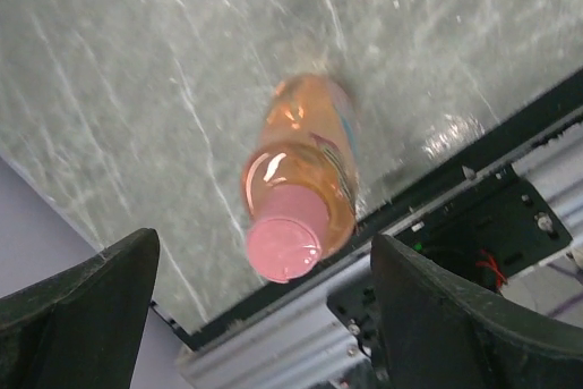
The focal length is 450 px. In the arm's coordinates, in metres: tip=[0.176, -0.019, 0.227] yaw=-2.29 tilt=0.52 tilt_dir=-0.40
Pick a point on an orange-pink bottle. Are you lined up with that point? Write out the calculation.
Orange-pink bottle: at (298, 177)
Going straight down, the gripper lands at: (283, 201)
Error right in the picture ~ 0.004 m
Error up in the picture ~ 0.003 m
Picture right, in the arm's axes = (cos(yaw), sin(yaw)) = (cos(-2.29), sin(-2.29)) = (-0.659, -0.752)
Picture up, in the arm's axes = (-sin(yaw), cos(yaw)) = (0.752, -0.659)
Move = error right * picture right + error up * picture up = 0.004 * (-0.659, -0.752) + 0.003 * (0.752, -0.659) = (0.000, -0.005) m
Goal = tip + move = (0.176, -0.019) + (0.000, -0.005) = (0.176, -0.024) m
Distance to move = sqrt(0.000**2 + (-0.005)**2) = 0.005 m
Lined up (within 0.02 m)? 0.005 < 0.02, so yes
